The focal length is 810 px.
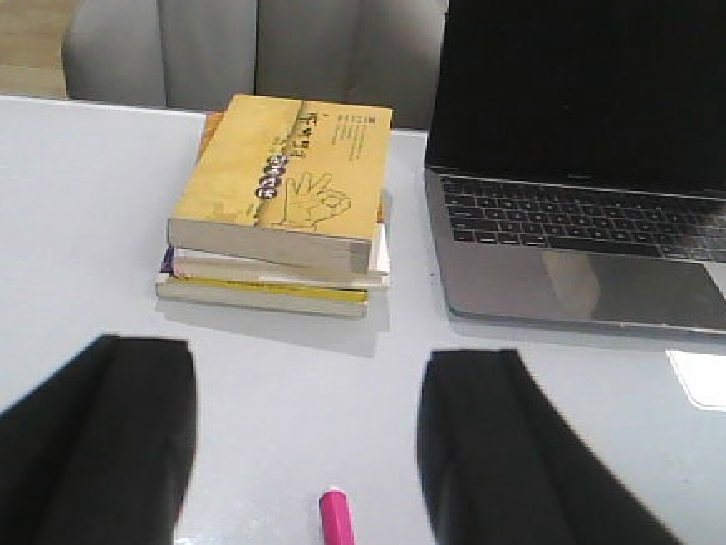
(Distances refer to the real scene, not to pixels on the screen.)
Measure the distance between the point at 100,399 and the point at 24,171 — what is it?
659mm

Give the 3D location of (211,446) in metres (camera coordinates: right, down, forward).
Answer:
(-0.090, 0.103, 0.490)

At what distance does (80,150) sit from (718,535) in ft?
1.908

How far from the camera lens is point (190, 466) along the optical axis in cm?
11.5

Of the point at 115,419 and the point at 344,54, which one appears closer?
the point at 115,419

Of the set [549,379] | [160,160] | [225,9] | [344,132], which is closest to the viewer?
[549,379]

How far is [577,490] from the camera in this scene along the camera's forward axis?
0.085 meters

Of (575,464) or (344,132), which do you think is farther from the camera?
(344,132)

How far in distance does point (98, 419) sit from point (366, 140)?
59.1 centimetres

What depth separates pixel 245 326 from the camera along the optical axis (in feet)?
1.889

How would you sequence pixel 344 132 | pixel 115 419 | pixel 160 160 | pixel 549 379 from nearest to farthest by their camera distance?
1. pixel 115 419
2. pixel 549 379
3. pixel 344 132
4. pixel 160 160

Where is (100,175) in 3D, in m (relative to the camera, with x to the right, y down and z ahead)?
(-0.231, -0.085, 0.705)

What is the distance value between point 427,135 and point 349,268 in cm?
30.3

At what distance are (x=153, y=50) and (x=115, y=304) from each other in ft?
1.714

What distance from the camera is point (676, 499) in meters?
0.505

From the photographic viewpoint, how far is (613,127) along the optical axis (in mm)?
756

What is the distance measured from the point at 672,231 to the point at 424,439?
2.197ft

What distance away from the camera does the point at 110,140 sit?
755 mm

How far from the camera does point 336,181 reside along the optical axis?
2.019 ft

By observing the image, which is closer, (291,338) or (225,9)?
(291,338)

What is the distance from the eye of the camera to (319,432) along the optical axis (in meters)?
0.509

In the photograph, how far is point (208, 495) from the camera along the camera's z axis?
0.462 meters

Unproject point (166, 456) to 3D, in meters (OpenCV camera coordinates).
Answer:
(-0.022, 0.020, 0.092)
